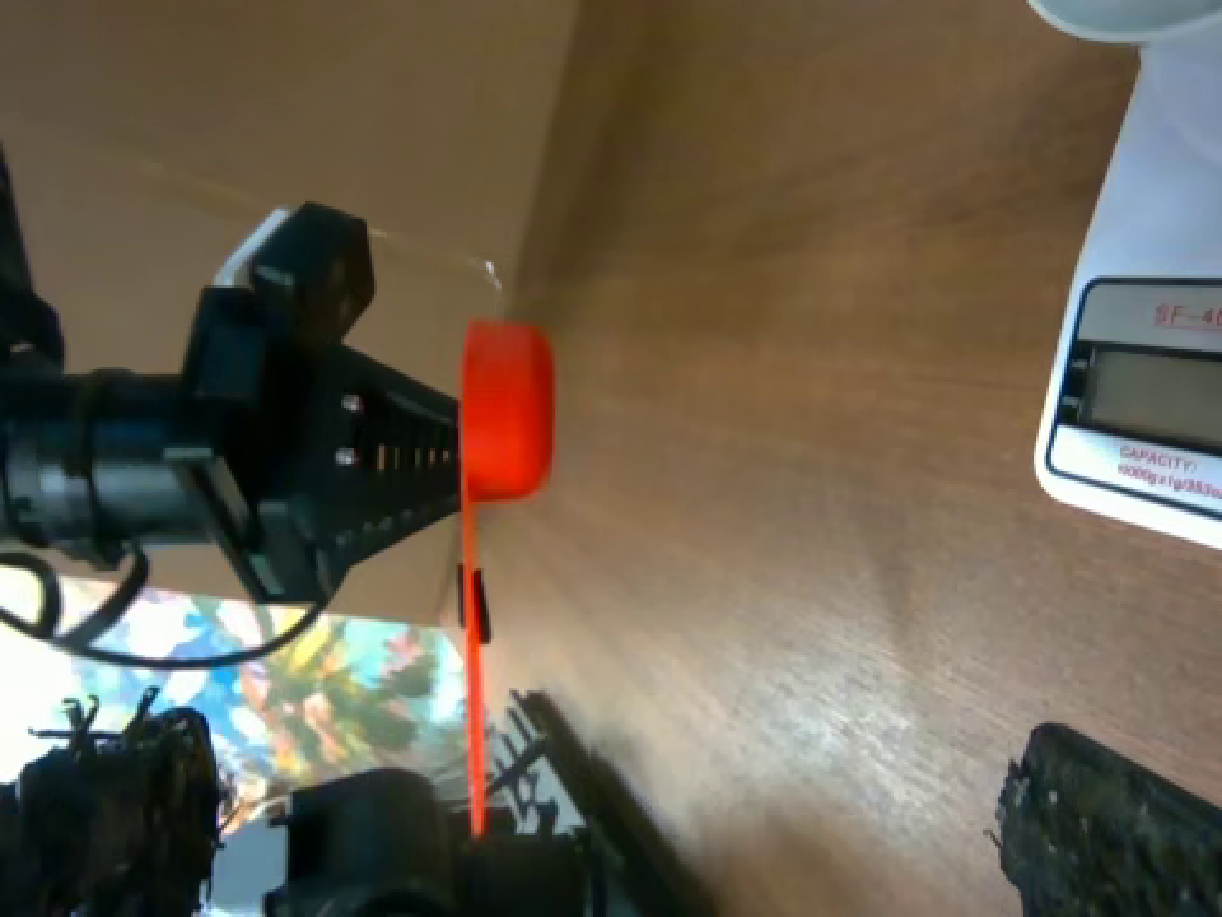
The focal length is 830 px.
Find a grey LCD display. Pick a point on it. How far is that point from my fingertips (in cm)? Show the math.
Where the fingertips would meet: at (622, 761), depth ≈ 9.5 cm
Grey LCD display: at (1205, 403), depth ≈ 19.7 cm
Ahead = object depth − fingertip depth = 19.7 − 9.5 = 10.2 cm
Right of the fingertips ≈ 14.0 cm
Down from the fingertips ≈ -4.8 cm
Straight-line distance = √(ahead² + right² + down²) = √(10.2² + 14.0² + (-4.8)²) = 18.0 cm
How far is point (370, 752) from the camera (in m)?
2.435
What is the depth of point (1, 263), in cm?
23.7
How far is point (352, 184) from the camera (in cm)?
83.8
